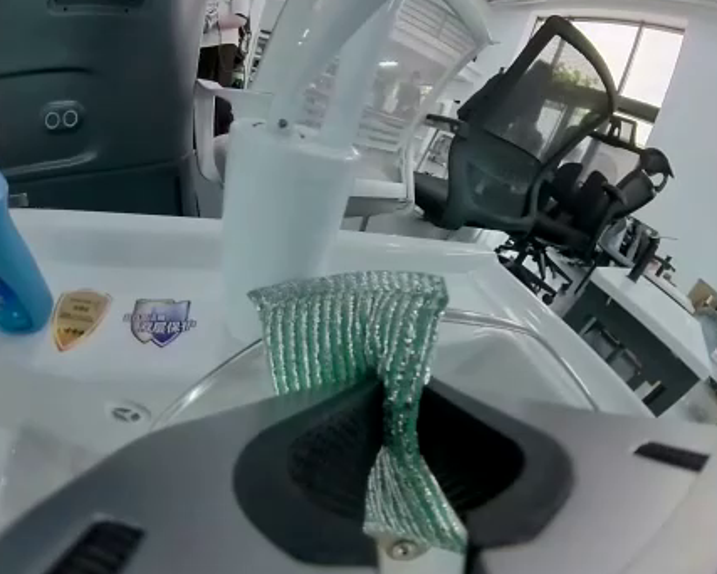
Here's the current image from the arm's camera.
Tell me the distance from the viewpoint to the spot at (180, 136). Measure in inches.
approx. 12.9 inches
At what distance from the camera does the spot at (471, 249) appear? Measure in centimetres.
approx. 27.6 centimetres
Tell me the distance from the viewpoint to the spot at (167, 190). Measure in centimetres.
approx. 34.8 centimetres
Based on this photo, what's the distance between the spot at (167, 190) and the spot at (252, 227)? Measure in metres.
approx. 0.391 metres
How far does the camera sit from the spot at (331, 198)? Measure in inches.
approx. 3.9 inches
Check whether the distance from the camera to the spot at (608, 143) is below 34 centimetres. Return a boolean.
false
